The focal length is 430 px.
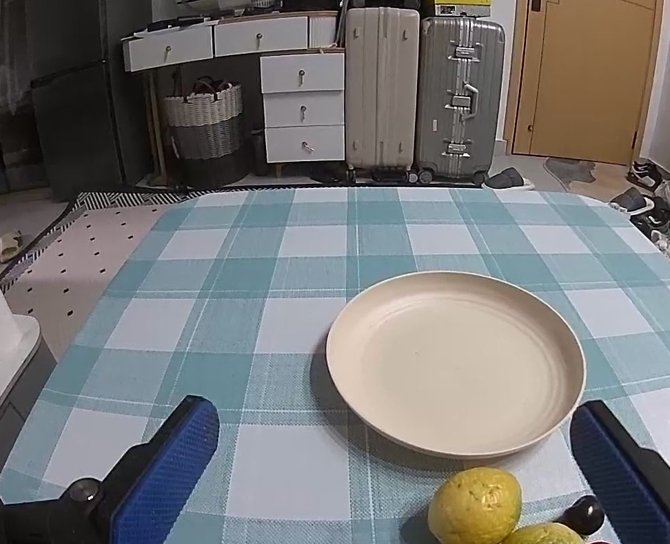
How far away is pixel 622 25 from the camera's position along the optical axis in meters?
1.855

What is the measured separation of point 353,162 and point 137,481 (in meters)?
2.017

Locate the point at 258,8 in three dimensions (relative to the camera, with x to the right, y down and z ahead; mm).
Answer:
(-423, -1292, 1786)

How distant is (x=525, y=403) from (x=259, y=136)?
2.009 meters

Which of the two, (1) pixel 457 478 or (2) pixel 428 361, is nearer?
(1) pixel 457 478

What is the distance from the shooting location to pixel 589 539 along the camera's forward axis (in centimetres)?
20.6

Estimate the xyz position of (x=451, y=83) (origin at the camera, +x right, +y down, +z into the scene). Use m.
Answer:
(0.494, -0.845, 1.706)

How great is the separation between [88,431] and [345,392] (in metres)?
0.229

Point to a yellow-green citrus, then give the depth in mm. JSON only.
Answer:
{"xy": [475, 509], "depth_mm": 199}

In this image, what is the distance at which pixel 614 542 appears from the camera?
7.80 inches

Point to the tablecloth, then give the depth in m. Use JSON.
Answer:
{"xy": [268, 274], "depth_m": 0.495}

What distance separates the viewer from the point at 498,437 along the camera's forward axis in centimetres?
29.0

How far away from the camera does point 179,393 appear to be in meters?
0.346

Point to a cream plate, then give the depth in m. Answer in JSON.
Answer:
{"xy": [454, 363], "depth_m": 0.356}

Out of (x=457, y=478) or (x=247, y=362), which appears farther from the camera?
(x=247, y=362)

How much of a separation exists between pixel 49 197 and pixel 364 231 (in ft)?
8.331

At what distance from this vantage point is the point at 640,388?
0.309m

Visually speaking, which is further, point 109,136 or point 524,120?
point 524,120

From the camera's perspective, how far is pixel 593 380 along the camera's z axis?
32.6cm

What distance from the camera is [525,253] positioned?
512mm
